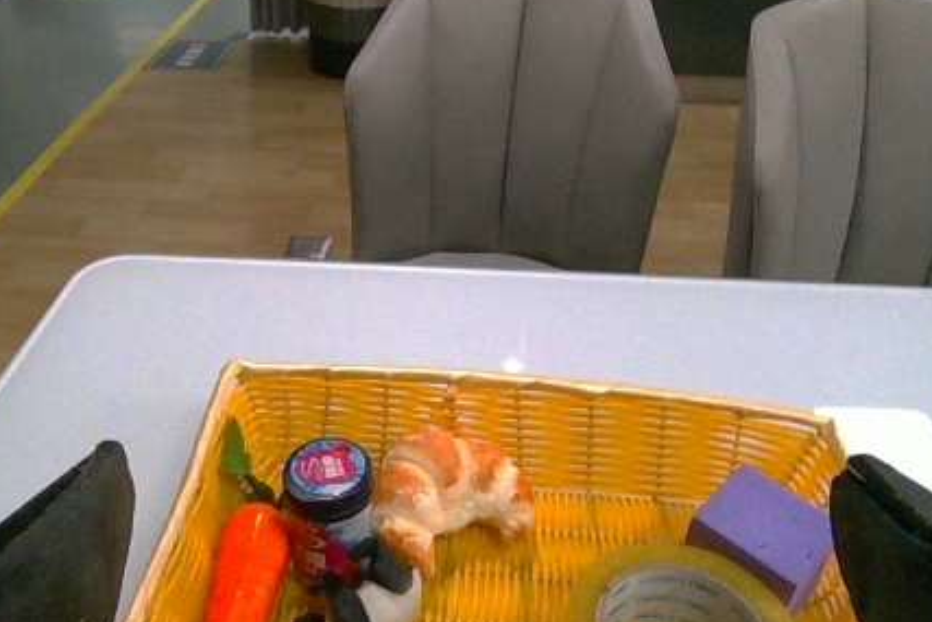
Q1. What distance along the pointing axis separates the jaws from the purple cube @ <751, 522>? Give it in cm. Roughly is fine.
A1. 25 centimeters along the approach axis.

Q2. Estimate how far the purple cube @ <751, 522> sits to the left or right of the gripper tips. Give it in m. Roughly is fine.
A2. 0.18 meters to the right or so.

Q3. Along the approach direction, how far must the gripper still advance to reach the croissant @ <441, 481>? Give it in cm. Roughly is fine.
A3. The croissant @ <441, 481>: 30 centimeters.

